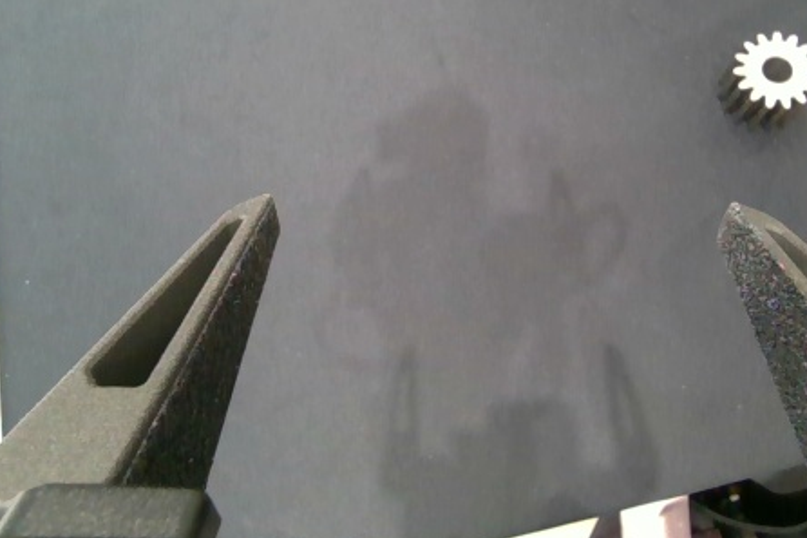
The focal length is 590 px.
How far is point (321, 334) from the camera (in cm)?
31.1
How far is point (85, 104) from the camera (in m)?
0.35
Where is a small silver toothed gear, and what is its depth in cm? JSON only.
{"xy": [766, 84], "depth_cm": 29.1}
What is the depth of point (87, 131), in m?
0.35
